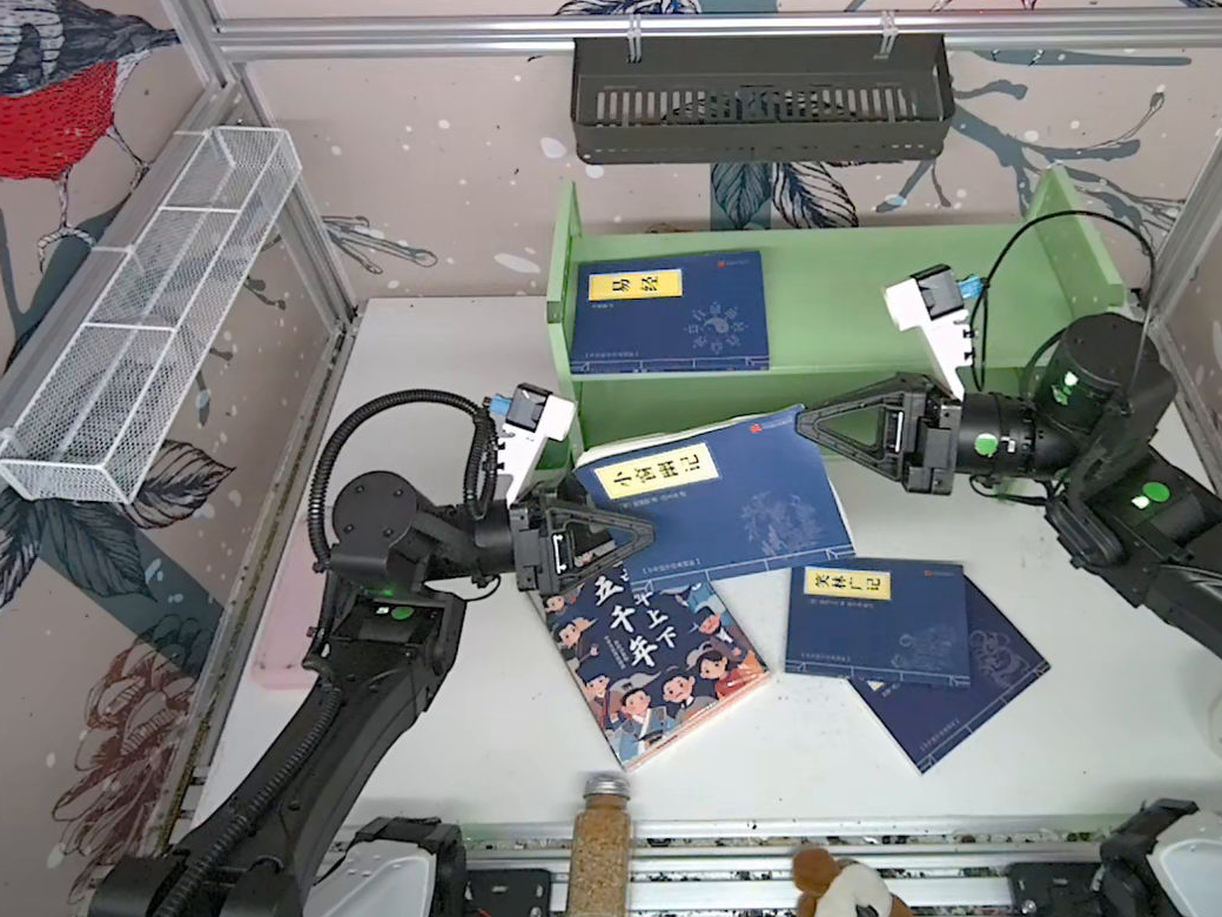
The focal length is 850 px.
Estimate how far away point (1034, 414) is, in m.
0.572
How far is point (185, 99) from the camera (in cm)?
94.0
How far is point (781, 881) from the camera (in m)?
0.777
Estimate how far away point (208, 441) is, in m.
0.971
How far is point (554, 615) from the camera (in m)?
0.902
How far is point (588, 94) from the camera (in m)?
0.951
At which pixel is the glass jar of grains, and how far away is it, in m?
(602, 844), 0.740 m
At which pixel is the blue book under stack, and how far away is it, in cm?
(850, 617), 90.3 cm
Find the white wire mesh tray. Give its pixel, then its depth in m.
(145, 353), 0.763 m
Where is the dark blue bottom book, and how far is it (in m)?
(928, 720), 0.845 m
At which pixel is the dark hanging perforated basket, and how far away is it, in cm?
(680, 98), 107.7 cm
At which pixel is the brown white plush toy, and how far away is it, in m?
(837, 898), 0.729 m
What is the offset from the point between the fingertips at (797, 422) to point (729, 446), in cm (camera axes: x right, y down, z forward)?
-4.7, 1.8, 2.0
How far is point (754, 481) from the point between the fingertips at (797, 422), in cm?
5.5
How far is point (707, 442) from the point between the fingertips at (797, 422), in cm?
6.7
